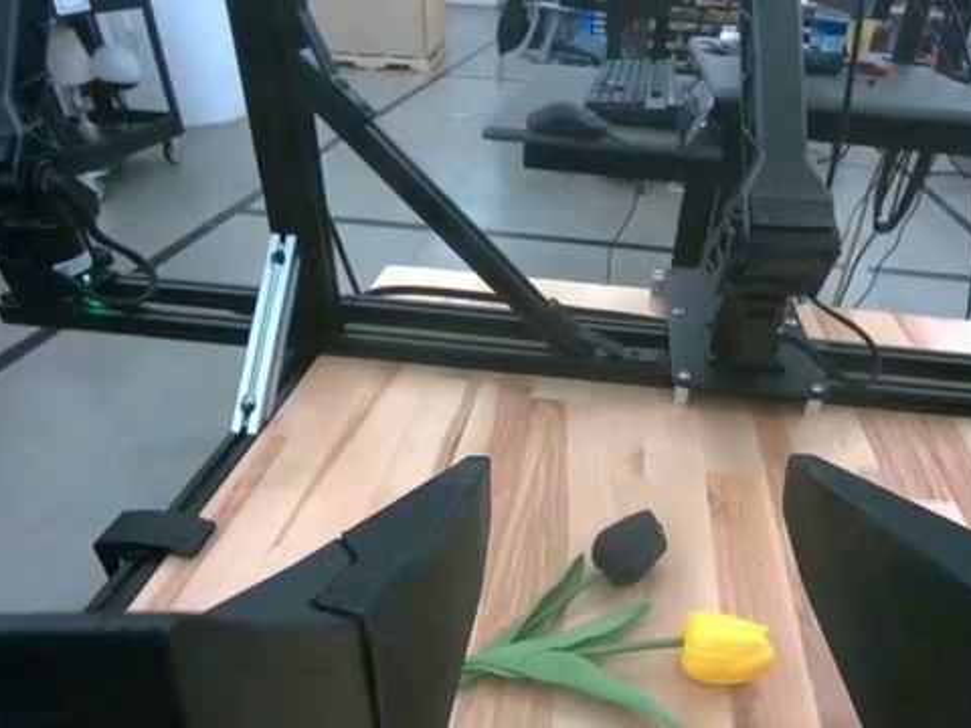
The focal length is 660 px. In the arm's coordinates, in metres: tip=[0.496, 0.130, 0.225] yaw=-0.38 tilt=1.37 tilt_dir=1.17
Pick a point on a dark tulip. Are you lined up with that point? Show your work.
Dark tulip: pixel (632, 544)
Where the gripper would land if lowered vertically: below the image
Offset right in the image ≈ 0.042 m
Offset up in the image ≈ 0.178 m
Image right, in the arm's axes = (cos(yaw), sin(yaw)) = (cos(-0.38), sin(-0.38)) = (0.929, -0.371)
Image up, in the arm's axes = (-sin(yaw), cos(yaw)) = (0.371, 0.929)
Move = offset right * image right + offset up * image up = 0.042 * (0.929, -0.371) + 0.178 * (0.371, 0.929) = (0.105, 0.150) m
Goal = tip + move = (0.496, 0.130) + (0.105, 0.150) = (0.601, 0.280) m
Length of the move = sqrt(0.105^2 + 0.150^2) = 0.183 m
Lined up (within 0.02 m)? 0.183 >= 0.02, so no
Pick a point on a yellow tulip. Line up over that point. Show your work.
Yellow tulip: pixel (725, 648)
Where the gripper would land if lowered vertically: below the image
Offset right in the image ≈ 0.083 m
Offset up in the image ≈ 0.114 m
Image right, in the arm's axes = (cos(yaw), sin(yaw)) = (cos(-0.38), sin(-0.38)) = (0.929, -0.371)
Image up, in the arm's axes = (-sin(yaw), cos(yaw)) = (0.371, 0.929)
Move = offset right * image right + offset up * image up = 0.083 * (0.929, -0.371) + 0.114 * (0.371, 0.929) = (0.119, 0.075) m
Goal = tip + move = (0.496, 0.130) + (0.119, 0.075) = (0.615, 0.205) m
Length of the move = sqrt(0.119^2 + 0.075^2) = 0.141 m
Lined up to begin with (within 0.02 m)? 0.141 >= 0.02, so no
